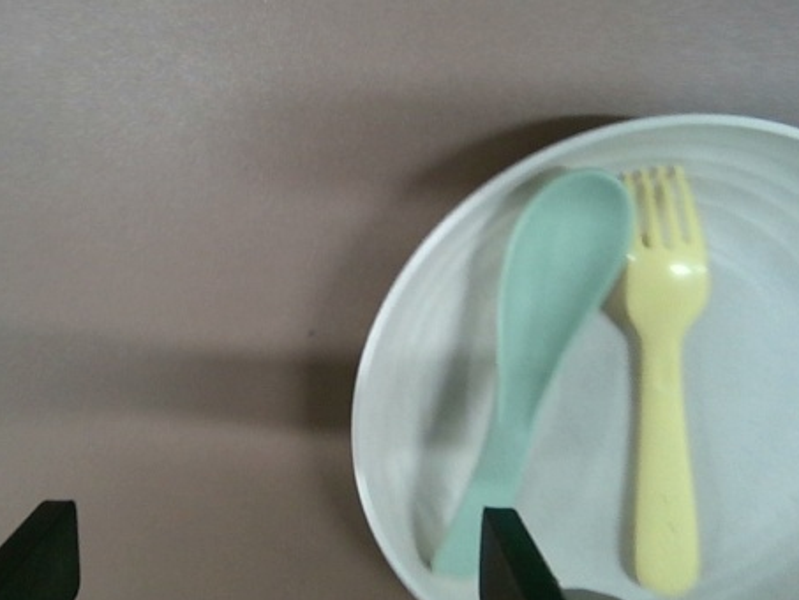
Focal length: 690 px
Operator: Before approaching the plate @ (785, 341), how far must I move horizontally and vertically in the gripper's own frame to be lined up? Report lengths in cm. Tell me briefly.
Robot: You'd move 17.4 cm right and 3.6 cm up.
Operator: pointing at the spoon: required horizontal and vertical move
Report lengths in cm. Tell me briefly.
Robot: Shift 8.8 cm right and 6.8 cm up.
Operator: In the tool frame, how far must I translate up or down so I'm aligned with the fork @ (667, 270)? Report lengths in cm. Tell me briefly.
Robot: You'd move 6.2 cm up.
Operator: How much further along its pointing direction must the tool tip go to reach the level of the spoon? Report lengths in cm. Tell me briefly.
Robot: The spoon: 5.8 cm.
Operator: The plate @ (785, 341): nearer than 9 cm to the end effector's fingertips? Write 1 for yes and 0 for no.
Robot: 0
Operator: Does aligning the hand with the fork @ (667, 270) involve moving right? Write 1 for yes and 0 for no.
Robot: 1
